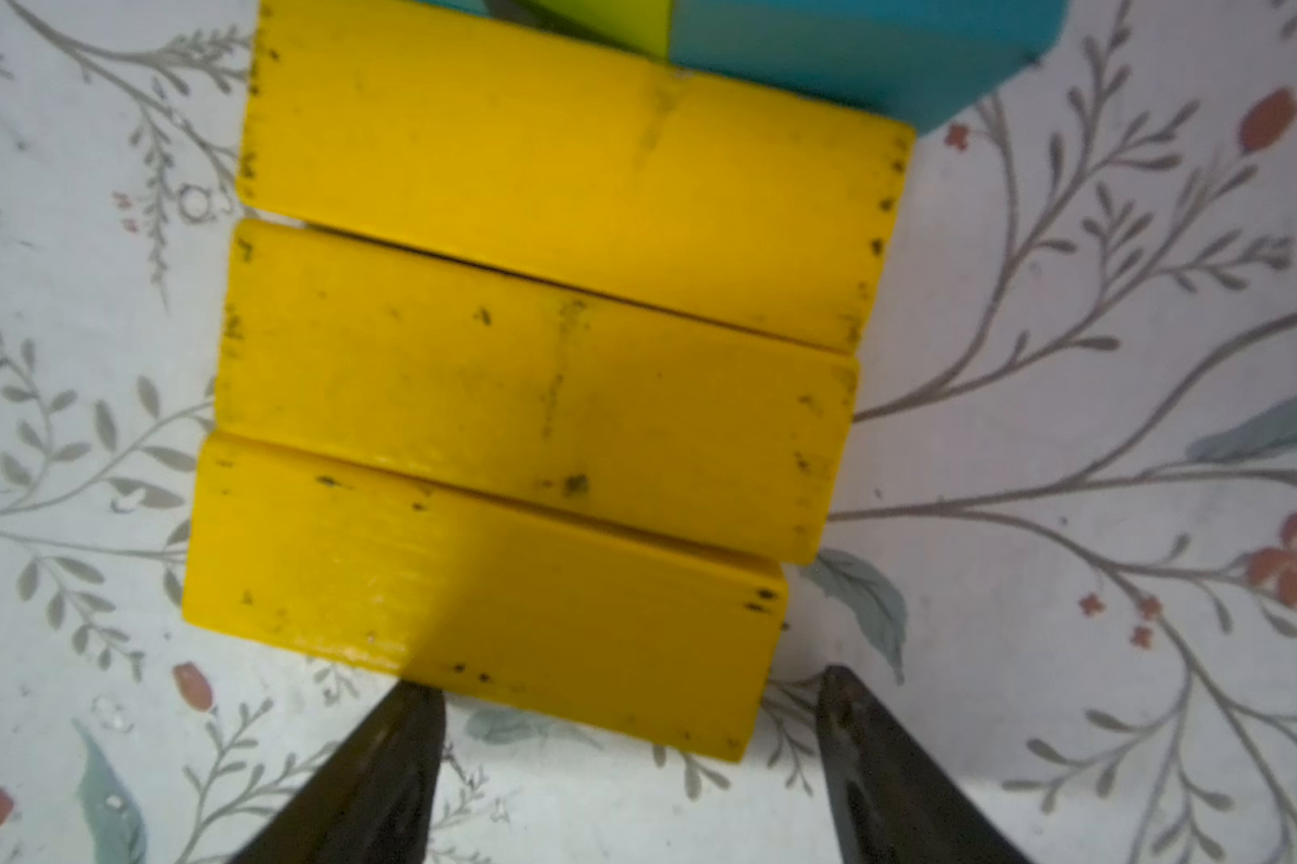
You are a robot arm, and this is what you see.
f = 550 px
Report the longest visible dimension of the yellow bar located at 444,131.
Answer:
0.089 metres
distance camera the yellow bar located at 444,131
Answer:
0.075 metres
